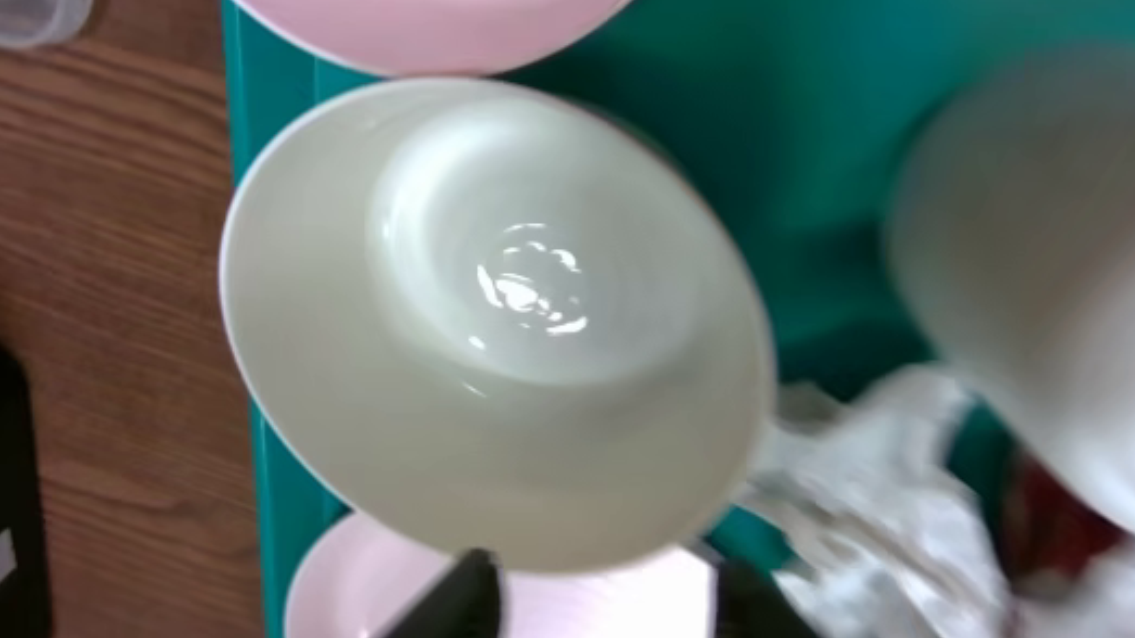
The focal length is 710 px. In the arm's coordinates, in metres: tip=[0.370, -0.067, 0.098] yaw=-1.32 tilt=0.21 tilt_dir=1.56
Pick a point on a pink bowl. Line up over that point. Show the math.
Pink bowl: pixel (402, 9)
Where the gripper would land: (682, 332)
Gap right in the picture ~ -0.064 m
Gap up in the picture ~ 0.073 m
Picture right, in the arm's axes = (cos(yaw), sin(yaw)) = (cos(-1.32), sin(-1.32)) = (0.248, -0.969)
Picture up, in the arm's axes = (-sin(yaw), cos(yaw)) = (0.969, 0.248)
Move = gap right * picture right + gap up * picture up = -0.064 * (0.248, -0.969) + 0.073 * (0.969, 0.248) = (0.055, 0.080) m
Target = tip + move = (0.370, -0.067) + (0.055, 0.080) = (0.425, 0.013) m
Distance to move = sqrt(0.055**2 + 0.080**2) = 0.097 m
Lined up before the move (within 0.02 m)? 0.097 >= 0.02, so no
